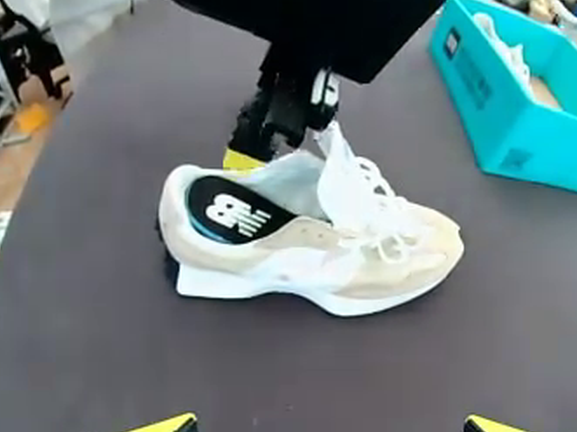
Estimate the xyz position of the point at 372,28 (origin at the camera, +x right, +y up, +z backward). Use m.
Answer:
(0.032, 0.081, -0.138)

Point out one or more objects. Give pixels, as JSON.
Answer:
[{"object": "white shoe", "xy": [518, 67]}]

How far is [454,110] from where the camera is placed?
21.56 inches

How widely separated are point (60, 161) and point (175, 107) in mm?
183

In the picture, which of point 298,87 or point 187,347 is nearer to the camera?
point 298,87

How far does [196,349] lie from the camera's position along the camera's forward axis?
1.034 feet

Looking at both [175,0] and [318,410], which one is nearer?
[175,0]

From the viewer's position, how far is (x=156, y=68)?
1.881 ft

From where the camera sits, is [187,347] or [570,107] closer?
[187,347]

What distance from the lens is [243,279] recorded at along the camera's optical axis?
1.046ft

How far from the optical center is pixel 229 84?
544 millimetres

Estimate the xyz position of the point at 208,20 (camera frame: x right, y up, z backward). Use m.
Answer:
(-0.176, 0.420, -0.687)

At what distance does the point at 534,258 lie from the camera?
1.283 ft

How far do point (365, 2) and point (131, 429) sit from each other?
351 millimetres

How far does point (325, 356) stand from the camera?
31.6cm

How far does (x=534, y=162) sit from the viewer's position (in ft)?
1.425

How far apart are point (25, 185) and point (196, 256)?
1.129ft

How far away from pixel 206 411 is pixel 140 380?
7.0cm
